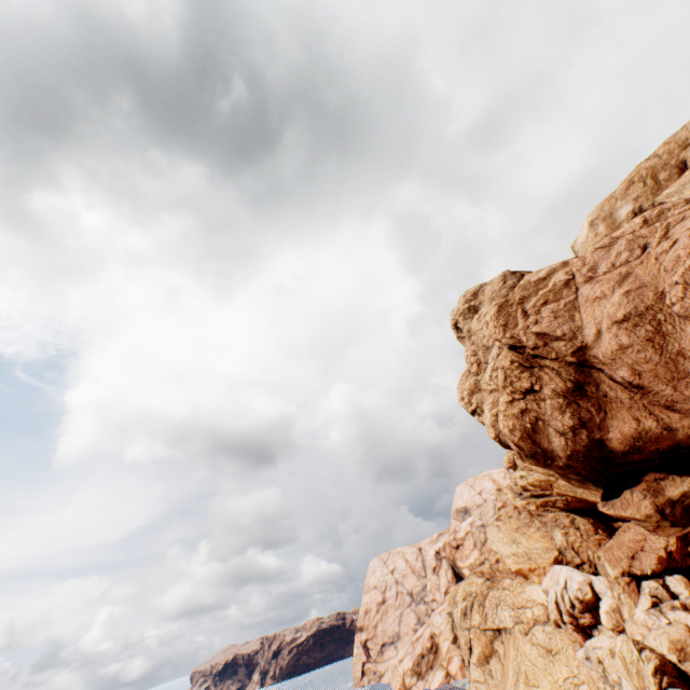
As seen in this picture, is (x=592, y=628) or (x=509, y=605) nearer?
(x=592, y=628)

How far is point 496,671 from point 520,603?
434 inches

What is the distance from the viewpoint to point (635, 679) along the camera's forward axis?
33.6m

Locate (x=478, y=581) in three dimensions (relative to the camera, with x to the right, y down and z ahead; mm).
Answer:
(27353, 48616, 70875)

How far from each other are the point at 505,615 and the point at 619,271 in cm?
6892

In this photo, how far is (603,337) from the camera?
17672mm

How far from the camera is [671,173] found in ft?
82.9

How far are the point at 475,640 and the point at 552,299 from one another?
69976mm

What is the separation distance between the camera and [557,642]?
5272cm

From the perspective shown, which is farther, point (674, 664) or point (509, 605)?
point (509, 605)

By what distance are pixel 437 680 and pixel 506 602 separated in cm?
2560

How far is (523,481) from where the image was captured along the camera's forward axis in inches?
2327

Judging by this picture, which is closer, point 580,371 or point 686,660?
point 580,371

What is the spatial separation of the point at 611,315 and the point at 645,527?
14980 millimetres

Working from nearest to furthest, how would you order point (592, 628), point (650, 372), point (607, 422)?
point (650, 372) < point (607, 422) < point (592, 628)

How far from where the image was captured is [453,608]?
71375 mm

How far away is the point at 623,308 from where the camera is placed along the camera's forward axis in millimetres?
16766

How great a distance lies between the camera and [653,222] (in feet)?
58.3

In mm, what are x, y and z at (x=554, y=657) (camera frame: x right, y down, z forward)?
(31074, 46252, 51125)

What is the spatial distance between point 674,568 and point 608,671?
1431 cm

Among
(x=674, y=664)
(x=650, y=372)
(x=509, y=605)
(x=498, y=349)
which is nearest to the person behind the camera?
(x=650, y=372)

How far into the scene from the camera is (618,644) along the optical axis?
35.4 meters

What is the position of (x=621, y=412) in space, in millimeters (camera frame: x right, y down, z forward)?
(14203, 3461, 17719)
